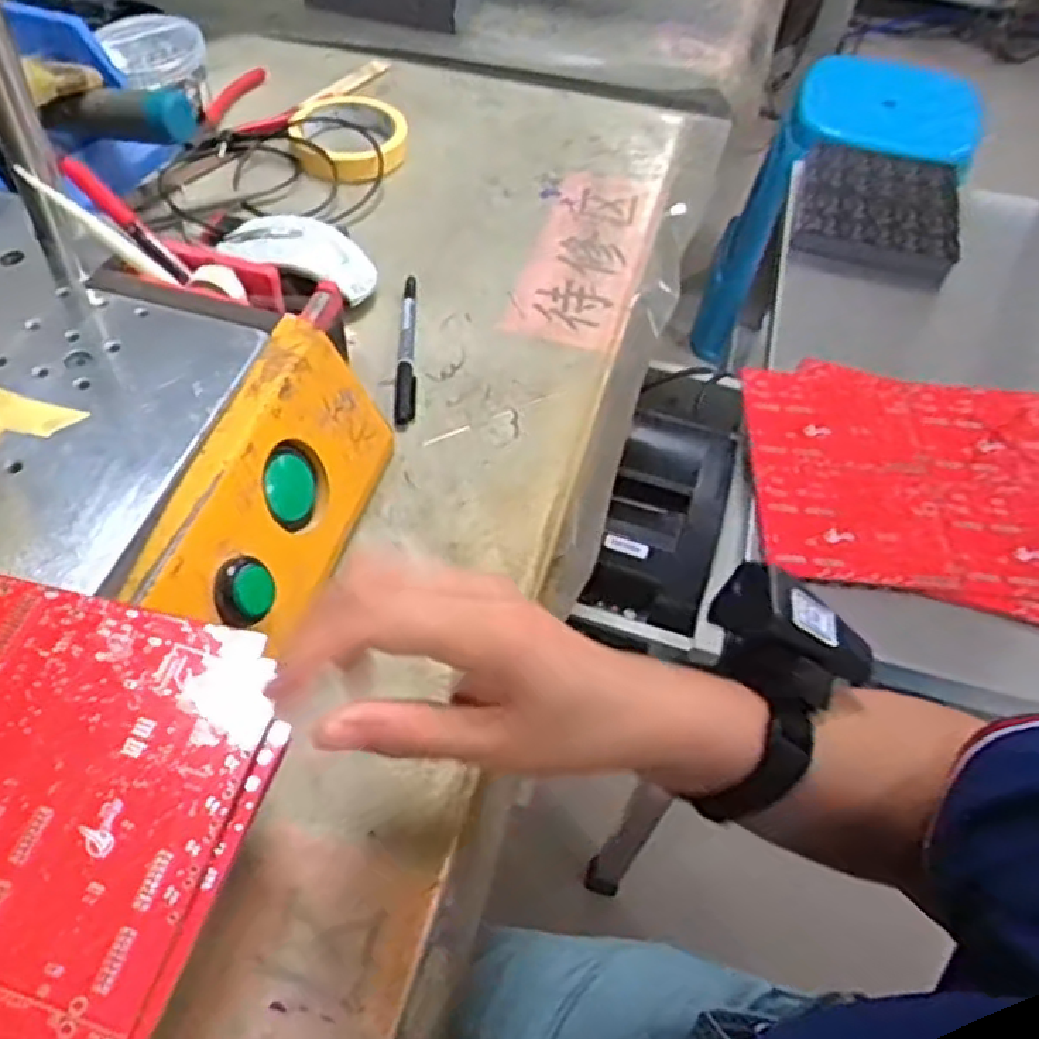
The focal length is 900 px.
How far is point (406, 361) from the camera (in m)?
0.601
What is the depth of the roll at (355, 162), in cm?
73.9
